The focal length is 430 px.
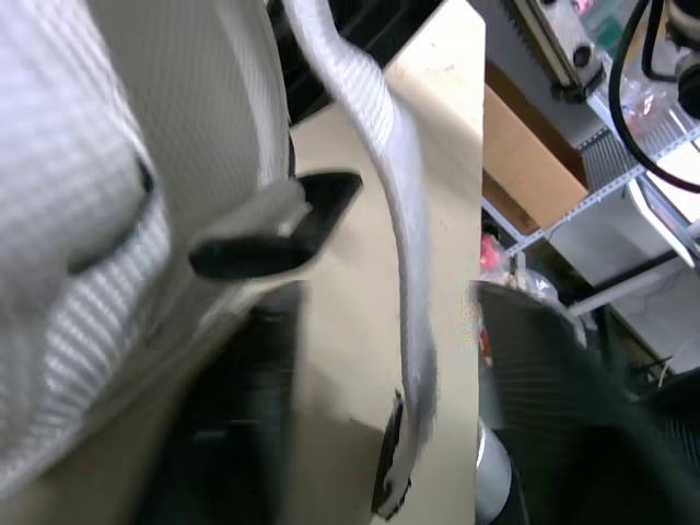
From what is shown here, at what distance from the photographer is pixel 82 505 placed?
0.064 meters

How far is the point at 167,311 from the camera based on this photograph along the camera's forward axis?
0.250 ft

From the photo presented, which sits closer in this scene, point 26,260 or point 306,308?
point 26,260

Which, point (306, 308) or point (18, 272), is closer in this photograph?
point (18, 272)

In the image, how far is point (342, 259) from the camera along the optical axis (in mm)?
130

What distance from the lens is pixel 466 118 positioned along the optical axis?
10.87 inches

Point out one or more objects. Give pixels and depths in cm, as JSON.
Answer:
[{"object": "loose white strap", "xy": [386, 175], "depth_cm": 5.4}]

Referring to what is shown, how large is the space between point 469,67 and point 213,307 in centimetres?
33.8

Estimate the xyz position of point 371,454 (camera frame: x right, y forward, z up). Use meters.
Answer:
(0.005, 0.102, -0.045)

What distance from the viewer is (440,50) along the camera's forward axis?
323 millimetres

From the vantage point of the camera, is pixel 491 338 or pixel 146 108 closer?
pixel 146 108

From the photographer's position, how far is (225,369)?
62mm

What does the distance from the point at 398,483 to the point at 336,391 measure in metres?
0.028

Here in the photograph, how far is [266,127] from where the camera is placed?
8.5 cm

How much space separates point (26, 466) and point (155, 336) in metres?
0.025

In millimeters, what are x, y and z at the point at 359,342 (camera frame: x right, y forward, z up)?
(2, 117, -22)

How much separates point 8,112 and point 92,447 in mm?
47

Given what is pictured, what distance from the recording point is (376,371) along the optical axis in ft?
0.380
